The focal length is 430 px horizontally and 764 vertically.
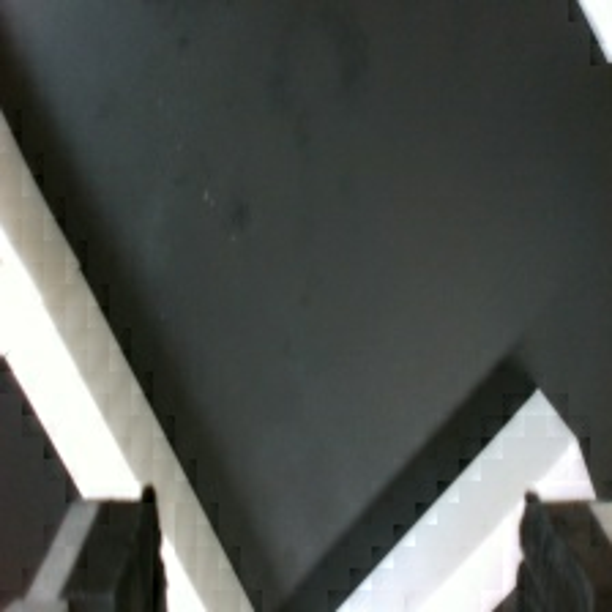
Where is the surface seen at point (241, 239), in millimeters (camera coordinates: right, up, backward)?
(-30, 16, -191)

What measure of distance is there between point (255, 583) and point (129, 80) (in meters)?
0.146

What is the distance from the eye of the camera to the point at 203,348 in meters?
0.199

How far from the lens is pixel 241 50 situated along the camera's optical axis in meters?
0.178

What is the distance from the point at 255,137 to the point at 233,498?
99 mm

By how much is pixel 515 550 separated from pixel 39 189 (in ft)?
0.727

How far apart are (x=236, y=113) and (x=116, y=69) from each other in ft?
0.162

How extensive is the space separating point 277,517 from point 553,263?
147mm

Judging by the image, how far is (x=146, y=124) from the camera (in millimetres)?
181

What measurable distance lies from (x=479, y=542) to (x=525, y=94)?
11.1 cm

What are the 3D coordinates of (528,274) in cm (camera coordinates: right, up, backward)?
(10.0, 0.7, -19.9)

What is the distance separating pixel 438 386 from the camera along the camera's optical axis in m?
0.206

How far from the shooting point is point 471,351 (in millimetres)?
204

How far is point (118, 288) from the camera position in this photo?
192mm

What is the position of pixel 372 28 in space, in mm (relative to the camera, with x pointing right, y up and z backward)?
(26, 64, -179)

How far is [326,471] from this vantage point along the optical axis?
21.1 centimetres

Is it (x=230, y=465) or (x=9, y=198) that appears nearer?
(x=9, y=198)

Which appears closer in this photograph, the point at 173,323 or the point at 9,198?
the point at 9,198

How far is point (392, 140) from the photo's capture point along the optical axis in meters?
0.187

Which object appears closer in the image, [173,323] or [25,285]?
[25,285]

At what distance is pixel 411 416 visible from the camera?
208mm
